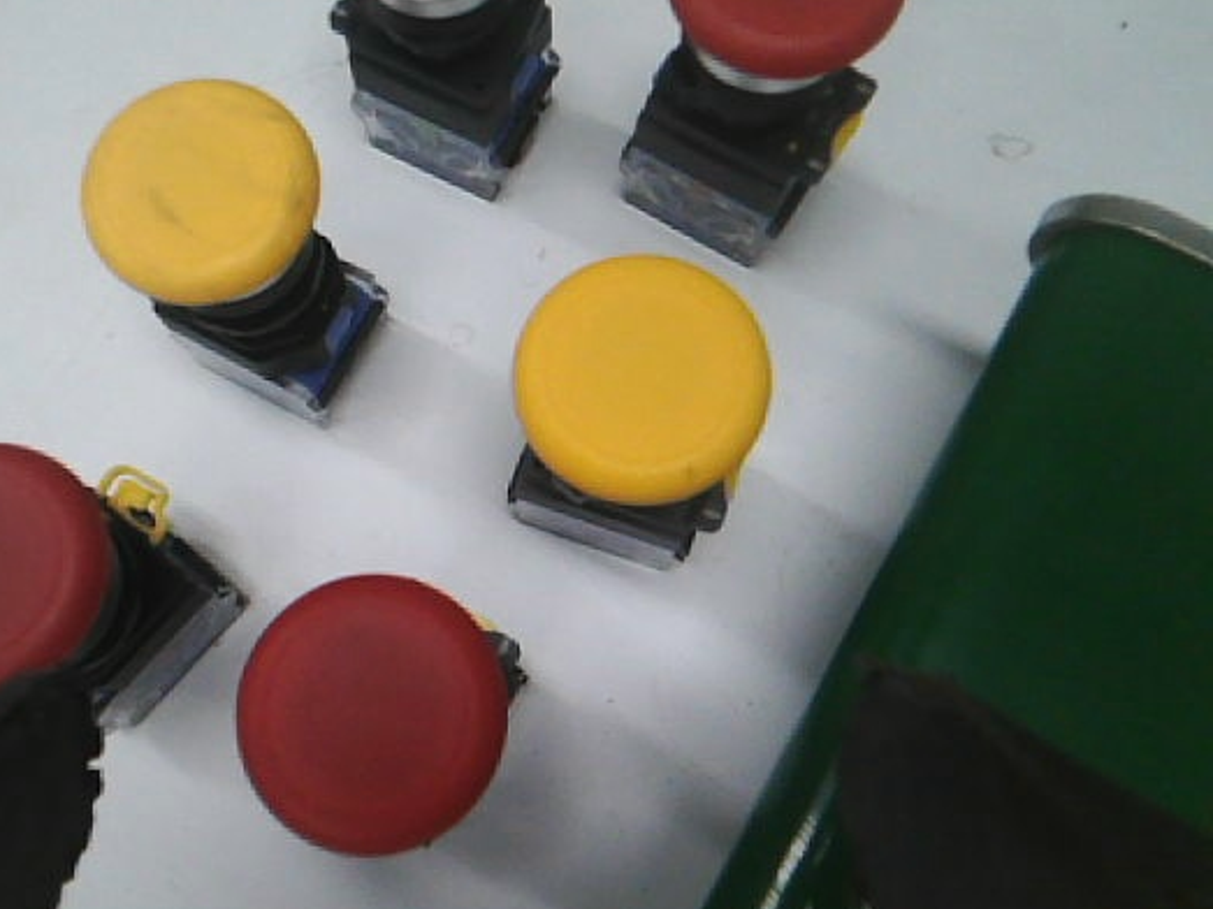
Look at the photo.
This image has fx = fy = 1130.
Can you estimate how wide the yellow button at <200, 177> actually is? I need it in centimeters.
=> 3.7cm
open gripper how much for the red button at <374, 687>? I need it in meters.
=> 0.038m
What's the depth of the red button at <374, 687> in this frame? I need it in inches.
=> 6.3in
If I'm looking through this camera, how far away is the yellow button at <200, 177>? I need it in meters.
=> 0.179m
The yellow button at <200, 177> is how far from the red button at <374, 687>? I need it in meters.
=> 0.084m
